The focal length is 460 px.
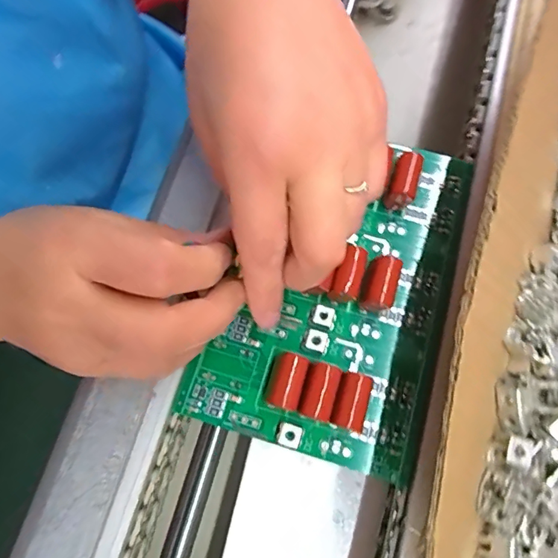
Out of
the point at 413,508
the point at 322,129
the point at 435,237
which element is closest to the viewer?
the point at 322,129

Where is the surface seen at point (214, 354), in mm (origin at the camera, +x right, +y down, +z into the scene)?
(-34, 40, 245)

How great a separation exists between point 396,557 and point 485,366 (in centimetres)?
10.0

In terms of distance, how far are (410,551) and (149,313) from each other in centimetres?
16.3

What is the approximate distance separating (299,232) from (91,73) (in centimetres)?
15.7

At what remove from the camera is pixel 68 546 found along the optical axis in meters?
0.210

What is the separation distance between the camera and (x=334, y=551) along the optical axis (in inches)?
10.31

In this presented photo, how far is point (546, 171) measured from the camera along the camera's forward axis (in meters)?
0.241

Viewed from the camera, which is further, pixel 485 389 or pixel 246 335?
pixel 246 335

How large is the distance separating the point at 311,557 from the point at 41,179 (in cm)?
26.2

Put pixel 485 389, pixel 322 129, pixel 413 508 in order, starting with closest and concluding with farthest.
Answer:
pixel 322 129
pixel 485 389
pixel 413 508

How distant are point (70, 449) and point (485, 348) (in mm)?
198

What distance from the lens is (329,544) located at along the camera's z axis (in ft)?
0.863

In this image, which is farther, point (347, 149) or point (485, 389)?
point (485, 389)

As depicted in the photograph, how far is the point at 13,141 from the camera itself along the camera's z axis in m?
0.237

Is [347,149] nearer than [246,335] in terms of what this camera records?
Yes

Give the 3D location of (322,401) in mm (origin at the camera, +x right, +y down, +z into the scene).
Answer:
(21, 58, 218)

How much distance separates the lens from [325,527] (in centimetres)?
26.7

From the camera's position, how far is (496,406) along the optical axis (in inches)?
7.61

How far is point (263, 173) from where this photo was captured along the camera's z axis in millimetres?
160

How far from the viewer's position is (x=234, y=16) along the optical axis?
0.554ft

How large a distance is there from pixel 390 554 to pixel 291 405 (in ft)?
0.277

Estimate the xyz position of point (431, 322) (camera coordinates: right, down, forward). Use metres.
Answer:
(0.082, 0.023, 0.247)
